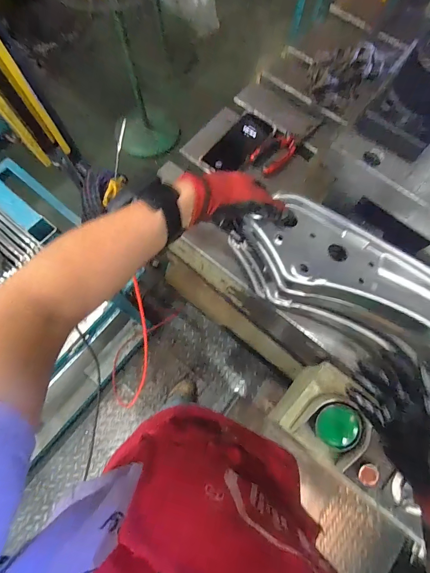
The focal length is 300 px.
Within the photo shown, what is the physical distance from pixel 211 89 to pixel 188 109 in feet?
0.780

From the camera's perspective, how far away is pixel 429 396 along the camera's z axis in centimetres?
29.7

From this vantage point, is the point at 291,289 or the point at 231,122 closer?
the point at 291,289

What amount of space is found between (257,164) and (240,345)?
874 millimetres

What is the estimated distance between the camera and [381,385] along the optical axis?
14.72 inches

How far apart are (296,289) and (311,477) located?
3.356 ft

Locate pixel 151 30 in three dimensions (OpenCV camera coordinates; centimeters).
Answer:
(-43.2, -173.8, 202.1)

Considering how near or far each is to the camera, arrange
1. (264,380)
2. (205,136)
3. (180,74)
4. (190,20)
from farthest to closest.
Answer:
(180,74) → (190,20) → (264,380) → (205,136)

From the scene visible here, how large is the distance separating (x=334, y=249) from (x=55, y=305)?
324 mm

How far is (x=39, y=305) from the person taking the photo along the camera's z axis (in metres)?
0.237

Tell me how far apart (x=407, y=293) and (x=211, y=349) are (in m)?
0.987

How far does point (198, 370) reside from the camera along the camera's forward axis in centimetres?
125.2

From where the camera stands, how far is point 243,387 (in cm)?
123.9

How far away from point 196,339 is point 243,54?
2.339 metres

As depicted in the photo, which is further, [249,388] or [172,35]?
[172,35]

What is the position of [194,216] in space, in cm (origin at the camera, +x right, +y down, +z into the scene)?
(-2.3, -7.8, 33.2)

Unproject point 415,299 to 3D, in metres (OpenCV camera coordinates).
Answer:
(0.251, 0.016, 0.372)

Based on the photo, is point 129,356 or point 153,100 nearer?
point 129,356

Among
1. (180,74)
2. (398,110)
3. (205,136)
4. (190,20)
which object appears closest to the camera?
(398,110)

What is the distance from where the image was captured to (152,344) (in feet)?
4.219

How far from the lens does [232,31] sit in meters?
2.189

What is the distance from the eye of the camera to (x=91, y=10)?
1.963 metres

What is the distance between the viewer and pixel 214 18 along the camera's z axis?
210.0 centimetres
